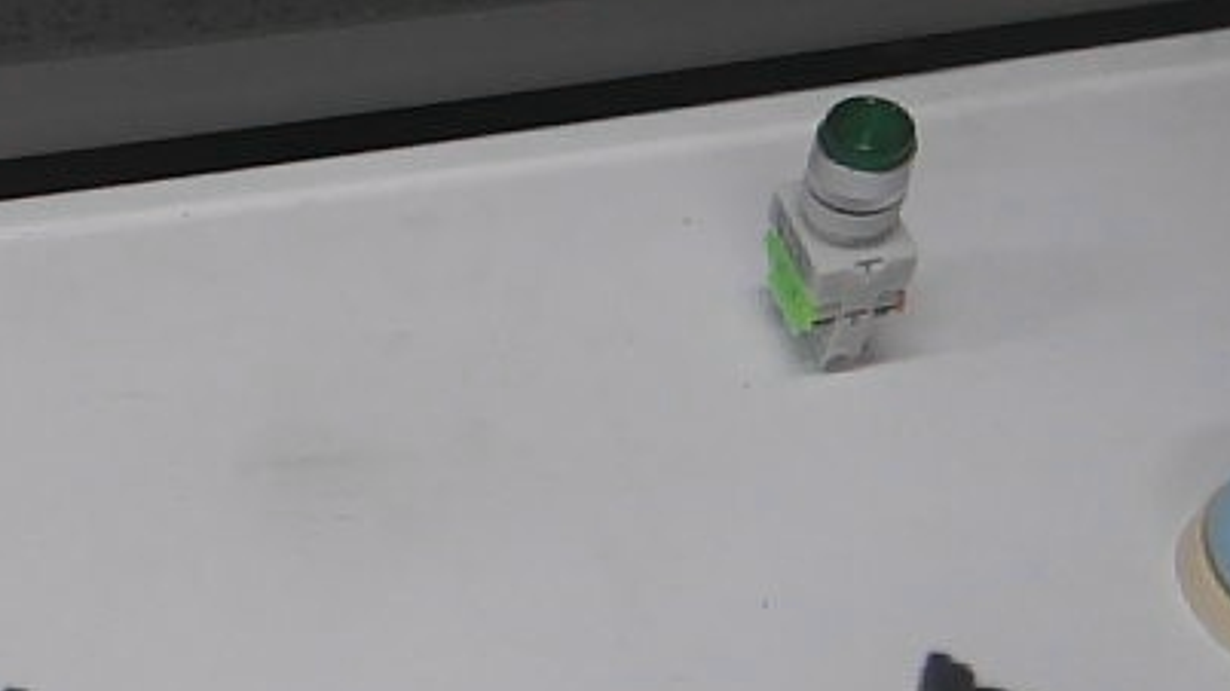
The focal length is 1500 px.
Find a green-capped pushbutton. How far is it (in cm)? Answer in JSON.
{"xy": [867, 136], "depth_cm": 39.1}
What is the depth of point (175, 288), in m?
0.468
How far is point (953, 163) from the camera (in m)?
0.496
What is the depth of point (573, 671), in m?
0.387
